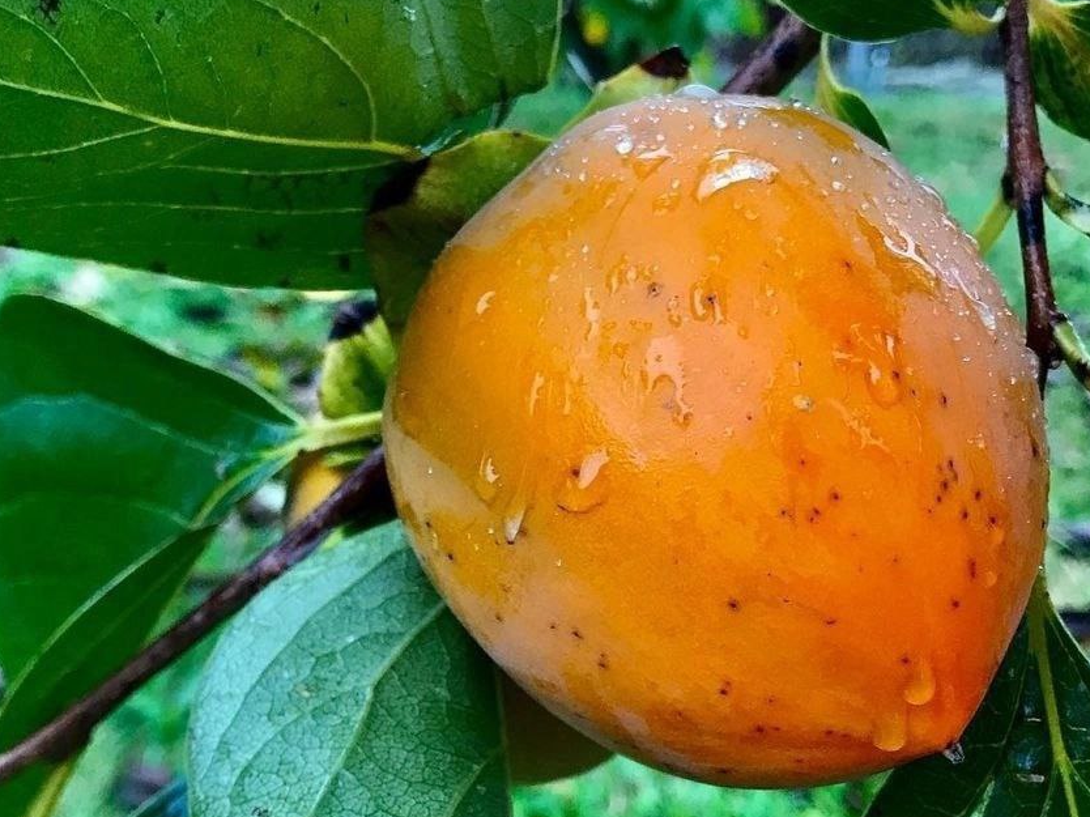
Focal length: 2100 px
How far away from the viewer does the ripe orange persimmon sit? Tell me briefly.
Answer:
19.8 cm from the camera.
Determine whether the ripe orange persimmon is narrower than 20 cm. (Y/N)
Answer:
Y
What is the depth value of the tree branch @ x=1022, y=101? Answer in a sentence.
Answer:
It's about 24.5 cm away.
